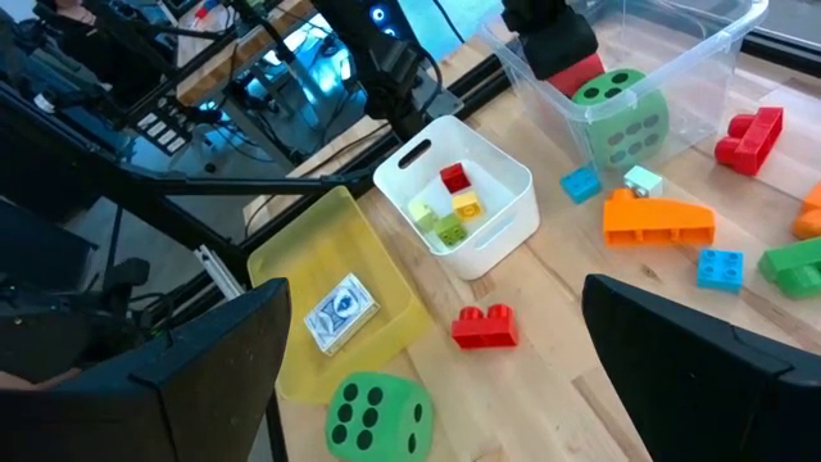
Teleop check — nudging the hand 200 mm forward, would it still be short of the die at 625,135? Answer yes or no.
yes
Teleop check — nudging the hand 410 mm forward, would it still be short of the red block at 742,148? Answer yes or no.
no
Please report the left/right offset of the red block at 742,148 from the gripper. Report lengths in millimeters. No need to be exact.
right by 317 mm
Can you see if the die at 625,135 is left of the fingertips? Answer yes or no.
no
